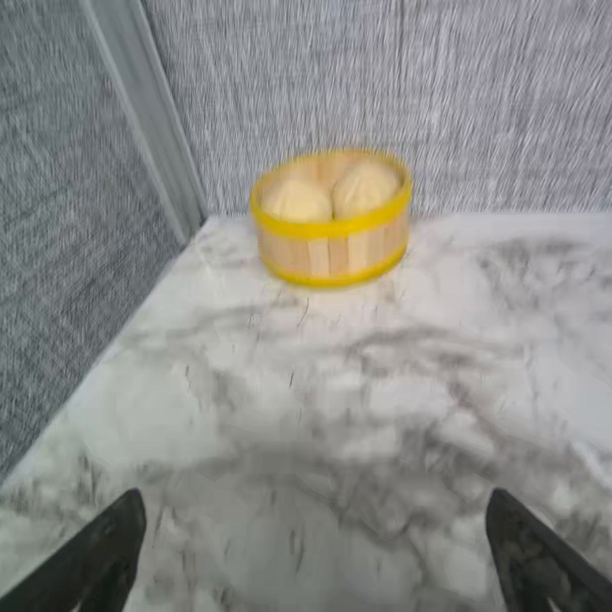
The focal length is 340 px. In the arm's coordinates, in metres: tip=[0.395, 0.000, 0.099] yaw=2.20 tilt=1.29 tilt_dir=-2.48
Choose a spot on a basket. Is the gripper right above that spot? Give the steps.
Basket: pixel (330, 249)
Going straight down, the gripper lands at: (330, 583)
Error right in the picture ≈ 0.013 m
Error up in the picture ≈ 0.210 m
Picture right, in the arm's axes = (cos(yaw), sin(yaw)) = (cos(2.20), sin(2.20)) = (-0.589, 0.808)
Picture up, in the arm's axes = (-sin(yaw), cos(yaw)) = (-0.808, -0.589)
Move = error right × picture right + error up × picture up = 0.013 × (-0.589, 0.808) + 0.210 × (-0.808, -0.589) = (-0.177, -0.113) m
Goal = tip + move = (0.395, 0.000) + (-0.177, -0.113) = (0.218, -0.113) m
Distance to move = √((-0.177)² + (-0.113)²) = 0.210 m
Lined up (within 0.02 m)? 0.210 ≥ 0.02, so no
